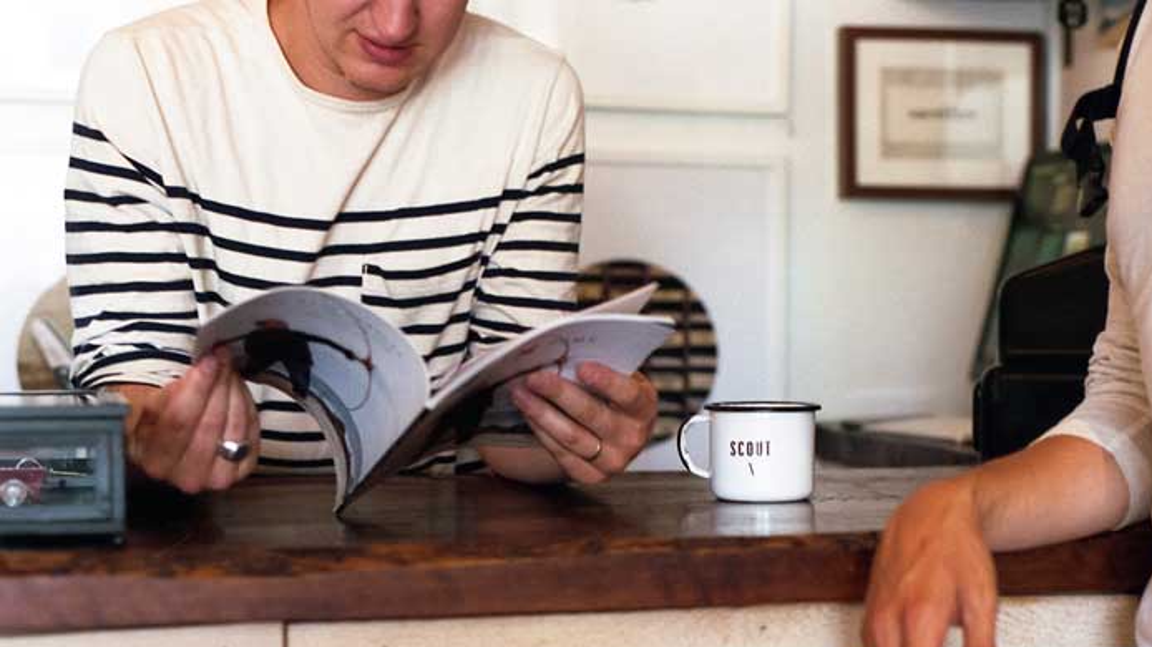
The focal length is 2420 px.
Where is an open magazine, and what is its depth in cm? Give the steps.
Location: (399, 380)
Edge pixels: (196, 354), (664, 340)
Apparent size = sqrt((664 - 196)**2 + (354 - 340)**2) = 468 px
Physical size ~ 36.4 cm
Distance = focal length * physical size / apparent size = 2420 * 36.4 / 468 = 188.2 cm
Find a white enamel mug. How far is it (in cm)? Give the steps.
Location: (756, 450)
Edge pixels: (676, 443), (812, 455)
Apparent size = sqrt((812 - 676)**2 + (455 - 443)**2) = 137 px
Physical size ~ 11.7 cm
Distance = focal length * physical size / apparent size = 2420 * 11.7 / 137 = 206.7 cm
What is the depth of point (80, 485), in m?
1.76
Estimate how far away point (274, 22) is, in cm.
248.5
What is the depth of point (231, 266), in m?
2.45
